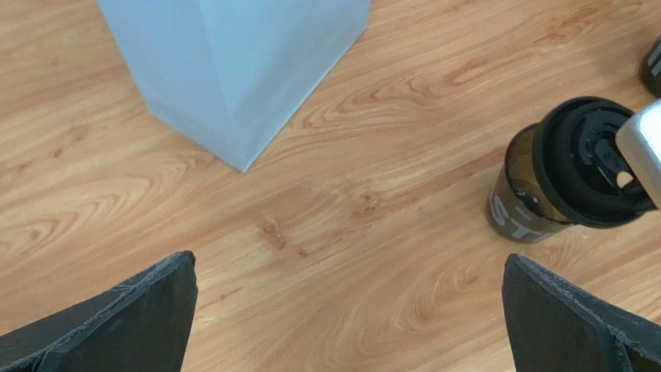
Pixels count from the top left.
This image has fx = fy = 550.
The real-world distance between pixel (153, 303) and pixel (183, 21) is approximately 24.8 cm.
Relative to the camera, pixel (214, 135) sits at a depth of 46.2 cm.
Along the camera's viewing axis, pixel (12, 359) is 7.7 cm out.
